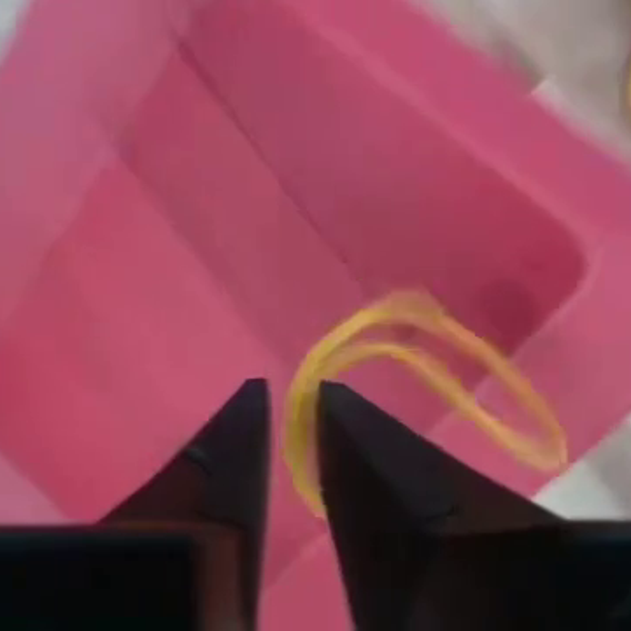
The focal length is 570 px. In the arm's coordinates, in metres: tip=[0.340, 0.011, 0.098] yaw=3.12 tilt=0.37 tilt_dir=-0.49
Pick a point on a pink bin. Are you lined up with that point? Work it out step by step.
Pink bin: pixel (241, 163)
Going straight down, the gripper lands at: (373, 311)
Offset right in the picture ≈ -0.051 m
Offset up in the picture ≈ 0.054 m
Picture right, in the arm's axes = (cos(yaw), sin(yaw)) = (cos(3.12), sin(3.12)) = (-1.000, 0.022)
Picture up, in the arm's axes = (-sin(yaw), cos(yaw)) = (-0.022, -1.000)
Move = offset right × picture right + offset up × picture up = -0.051 × (-1.000, 0.022) + 0.054 × (-0.022, -1.000) = (0.050, -0.055) m
New position = tip + move = (0.340, 0.011) + (0.050, -0.055) = (0.390, -0.044) m
Length of the move = √(0.050² + (-0.055)²) = 0.074 m
Lined up (within 0.02 m)? 0.074 ≥ 0.02, so no
